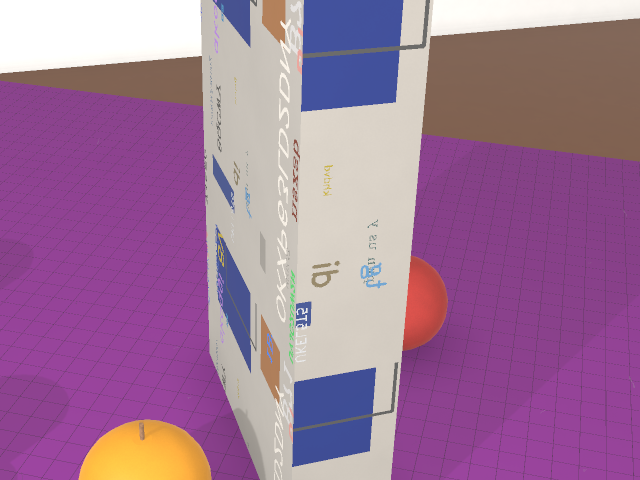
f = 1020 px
What depth does the camera see the surface at [214, 449] at (cm)?
=> 63.3 cm.
Checking: how far is the surface at [154, 475] from the surface at [301, 305] (cm)?
=> 12.7 cm.
What's nearer the camera in this picture, the surface at [283, 140] or the surface at [427, 455]?
=> The surface at [283, 140].
Which is at a greater distance from the camera, the surface at [141, 285] or the surface at [301, 305]?
=> The surface at [141, 285].
camera to the surface at [154, 475] distance pls
Give it in cm.
=> 52.5 cm.
How far is the surface at [100, 431] away from the surface at [214, 449] (cm)?
=> 7.4 cm.
The surface at [283, 140] from the surface at [427, 455], distance (cm)?
=> 26.2 cm.
